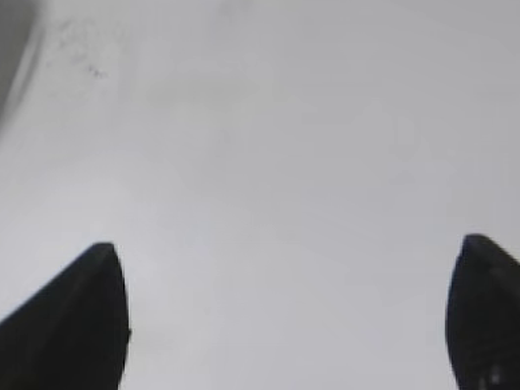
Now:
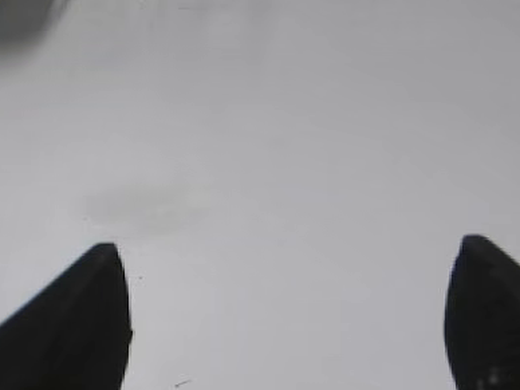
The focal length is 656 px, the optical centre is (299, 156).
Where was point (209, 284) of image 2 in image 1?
out of view
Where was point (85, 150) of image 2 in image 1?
[43, 265]
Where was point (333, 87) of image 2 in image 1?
[299, 189]
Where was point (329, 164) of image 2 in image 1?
[293, 277]
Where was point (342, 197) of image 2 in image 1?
[306, 315]
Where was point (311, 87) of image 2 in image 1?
[277, 189]
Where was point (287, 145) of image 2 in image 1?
[251, 256]
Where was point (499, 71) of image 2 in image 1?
[466, 169]
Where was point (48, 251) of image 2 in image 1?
hidden
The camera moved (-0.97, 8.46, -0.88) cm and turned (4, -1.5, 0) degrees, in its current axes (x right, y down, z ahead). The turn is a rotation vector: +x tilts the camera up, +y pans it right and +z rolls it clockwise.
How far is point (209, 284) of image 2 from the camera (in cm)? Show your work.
Match in image 1: out of view, so can't triangulate
Depth ~ 31.7 cm
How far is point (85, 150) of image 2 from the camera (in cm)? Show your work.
Match in image 1: (43, 265)
Lens distortion: small
Corrected for the turn = (43, 265) rotated by (-4, 1.5, 0) degrees = (59, 311)
Shift in y = 311 - 150 = 161 px
Pixels from centre = 311 - 156 = 155 px
Depth = (focal length * move down - pixels from centre * move ahead) / shift = (656 * 8.46 - 155 * (-0.88)) / 161 = (5549.76 - (-136.4)) / 161 = 5686.16 / 161 = 35.3 cm
